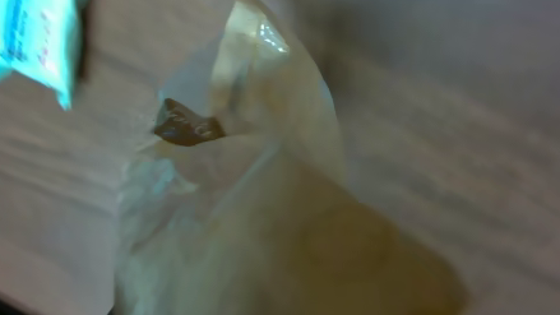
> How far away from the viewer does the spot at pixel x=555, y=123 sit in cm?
roughly 24.5 cm
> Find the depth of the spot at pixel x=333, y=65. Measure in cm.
roughly 25.0 cm
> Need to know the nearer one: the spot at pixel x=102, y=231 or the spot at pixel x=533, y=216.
the spot at pixel x=533, y=216
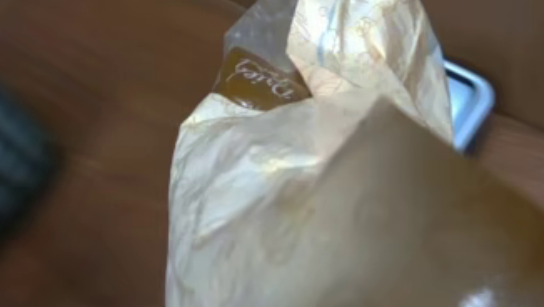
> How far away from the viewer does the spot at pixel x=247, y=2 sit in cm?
roughly 72.2 cm
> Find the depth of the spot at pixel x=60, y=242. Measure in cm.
roughly 61.9 cm
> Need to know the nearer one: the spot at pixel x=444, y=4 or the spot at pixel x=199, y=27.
the spot at pixel x=444, y=4
